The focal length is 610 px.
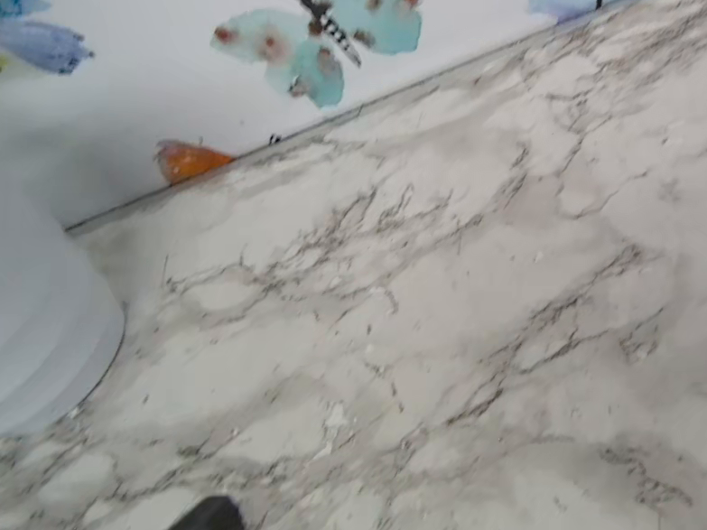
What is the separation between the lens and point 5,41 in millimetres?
442

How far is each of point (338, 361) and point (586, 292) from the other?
13.7cm

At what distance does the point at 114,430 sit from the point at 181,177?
195 millimetres

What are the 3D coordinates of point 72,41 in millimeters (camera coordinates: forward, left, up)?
(442, 174, 138)

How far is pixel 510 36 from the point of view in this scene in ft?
1.405

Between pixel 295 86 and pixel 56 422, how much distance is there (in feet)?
0.798

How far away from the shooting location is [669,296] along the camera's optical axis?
269 millimetres

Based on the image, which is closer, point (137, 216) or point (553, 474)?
point (553, 474)

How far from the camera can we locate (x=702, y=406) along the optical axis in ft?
0.784

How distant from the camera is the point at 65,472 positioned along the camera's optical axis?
399 millimetres

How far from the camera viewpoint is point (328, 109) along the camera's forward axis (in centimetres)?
47.9

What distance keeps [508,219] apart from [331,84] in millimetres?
192

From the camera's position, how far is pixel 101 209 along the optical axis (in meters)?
0.545

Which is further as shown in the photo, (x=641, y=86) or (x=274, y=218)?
(x=274, y=218)

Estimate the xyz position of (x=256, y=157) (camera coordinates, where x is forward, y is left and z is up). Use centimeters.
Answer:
(48.9, 6.7, 7.8)

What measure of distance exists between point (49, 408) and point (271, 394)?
132 mm

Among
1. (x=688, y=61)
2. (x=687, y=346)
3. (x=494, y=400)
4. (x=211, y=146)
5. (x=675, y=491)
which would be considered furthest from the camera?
(x=211, y=146)

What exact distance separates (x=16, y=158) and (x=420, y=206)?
305 mm

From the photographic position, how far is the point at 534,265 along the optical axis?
315 mm

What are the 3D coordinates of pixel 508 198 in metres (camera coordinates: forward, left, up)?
(0.347, -0.092, 0.037)

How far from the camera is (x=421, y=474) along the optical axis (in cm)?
29.0

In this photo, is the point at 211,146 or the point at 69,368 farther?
the point at 211,146

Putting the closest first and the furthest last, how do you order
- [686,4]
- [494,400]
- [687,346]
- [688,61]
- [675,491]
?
1. [675,491]
2. [687,346]
3. [494,400]
4. [688,61]
5. [686,4]
